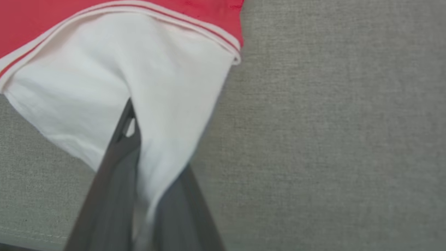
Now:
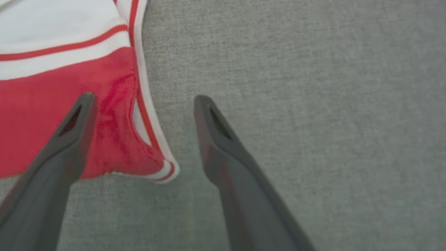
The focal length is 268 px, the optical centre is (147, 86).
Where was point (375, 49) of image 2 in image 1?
[424, 25]
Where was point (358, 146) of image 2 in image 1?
[399, 98]
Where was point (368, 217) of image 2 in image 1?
[400, 151]
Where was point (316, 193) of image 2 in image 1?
[361, 129]
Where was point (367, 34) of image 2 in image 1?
[418, 13]
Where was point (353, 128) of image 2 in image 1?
[397, 84]
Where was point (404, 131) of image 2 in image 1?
[439, 90]
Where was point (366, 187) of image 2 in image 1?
[401, 129]
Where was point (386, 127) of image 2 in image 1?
[424, 86]
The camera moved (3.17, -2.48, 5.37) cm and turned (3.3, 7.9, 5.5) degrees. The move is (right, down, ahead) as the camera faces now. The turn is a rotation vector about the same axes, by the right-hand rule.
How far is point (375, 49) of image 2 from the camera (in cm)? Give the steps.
Match in image 1: (424, 25)
Lens distortion: too large to triangulate
Depth ~ 13.0 cm
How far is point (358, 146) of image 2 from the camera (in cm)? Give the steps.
Match in image 1: (399, 98)
Lens distortion: too large to triangulate
Depth ~ 12.1 cm
